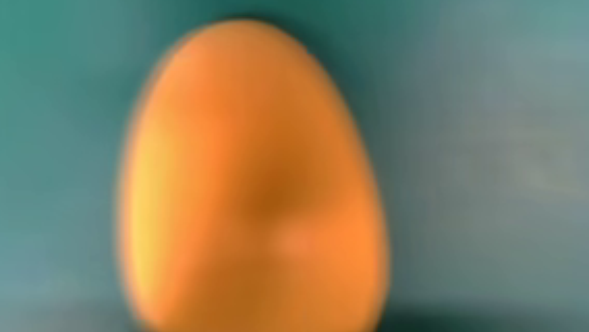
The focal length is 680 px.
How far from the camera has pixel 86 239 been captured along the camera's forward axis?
0.096m

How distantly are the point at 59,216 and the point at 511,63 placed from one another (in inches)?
2.63

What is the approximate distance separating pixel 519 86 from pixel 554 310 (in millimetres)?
32

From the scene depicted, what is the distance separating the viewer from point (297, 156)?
3.39 inches

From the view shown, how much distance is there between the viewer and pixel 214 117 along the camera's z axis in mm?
86

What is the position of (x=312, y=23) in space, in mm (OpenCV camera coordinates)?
(3, -20, 94)

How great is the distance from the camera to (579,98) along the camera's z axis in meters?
0.091

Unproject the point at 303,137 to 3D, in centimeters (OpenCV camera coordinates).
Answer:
(0.1, -0.4, 8.6)

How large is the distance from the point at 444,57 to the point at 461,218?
0.023m

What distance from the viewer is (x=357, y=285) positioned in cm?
8.8

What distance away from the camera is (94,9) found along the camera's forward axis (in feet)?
0.313

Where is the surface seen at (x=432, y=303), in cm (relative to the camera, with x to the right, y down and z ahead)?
(2.0, 1.9, 9.5)

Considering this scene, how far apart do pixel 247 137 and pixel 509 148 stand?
3.6 centimetres

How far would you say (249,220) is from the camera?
86 millimetres

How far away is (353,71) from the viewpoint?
93mm

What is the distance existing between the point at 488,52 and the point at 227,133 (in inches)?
1.47

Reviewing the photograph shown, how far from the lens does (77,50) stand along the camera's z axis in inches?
3.77
